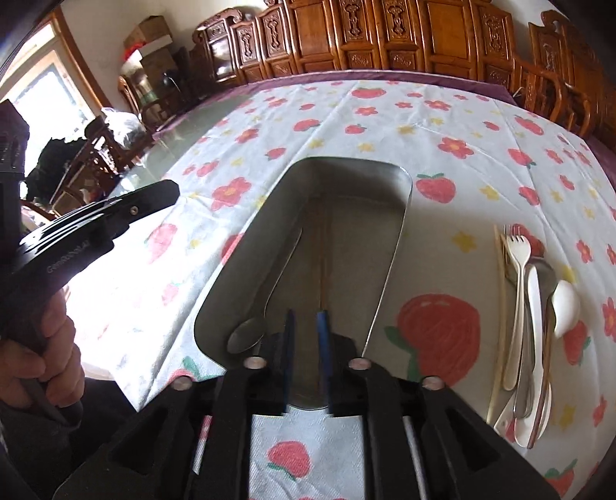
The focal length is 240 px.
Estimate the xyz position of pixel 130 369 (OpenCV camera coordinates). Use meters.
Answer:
(-0.218, 0.137, 0.210)

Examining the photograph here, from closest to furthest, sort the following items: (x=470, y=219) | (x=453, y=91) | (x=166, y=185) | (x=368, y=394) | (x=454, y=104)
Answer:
(x=368, y=394) < (x=166, y=185) < (x=470, y=219) < (x=454, y=104) < (x=453, y=91)

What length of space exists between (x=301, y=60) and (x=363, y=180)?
1289mm

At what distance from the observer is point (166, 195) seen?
0.131 m

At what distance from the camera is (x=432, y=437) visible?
1.75 inches

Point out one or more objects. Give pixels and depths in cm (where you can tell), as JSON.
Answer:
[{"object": "thin chopstick", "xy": [324, 261], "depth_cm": 22.3}, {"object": "metal spoon", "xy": [265, 296], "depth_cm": 21.8}, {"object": "white knife", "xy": [536, 307]}, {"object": "strawberry tablecloth", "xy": [442, 127], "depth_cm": 29.9}, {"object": "white spoon", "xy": [564, 307]}, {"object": "white fork", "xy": [519, 252]}]

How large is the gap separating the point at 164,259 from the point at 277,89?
1.993ft

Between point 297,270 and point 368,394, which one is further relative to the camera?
point 297,270

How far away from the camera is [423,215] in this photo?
0.727 ft

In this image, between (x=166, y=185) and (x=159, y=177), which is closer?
(x=166, y=185)

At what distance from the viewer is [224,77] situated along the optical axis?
1.240m

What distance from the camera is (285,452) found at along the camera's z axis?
0.458 feet

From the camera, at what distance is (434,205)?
0.735 ft

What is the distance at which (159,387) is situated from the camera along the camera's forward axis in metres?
0.191

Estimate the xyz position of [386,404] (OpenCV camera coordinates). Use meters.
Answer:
(0.023, 0.043, 0.057)

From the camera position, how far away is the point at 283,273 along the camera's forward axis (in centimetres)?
22.7

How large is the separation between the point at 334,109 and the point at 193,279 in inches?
15.88

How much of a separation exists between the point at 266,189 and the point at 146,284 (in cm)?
21.6
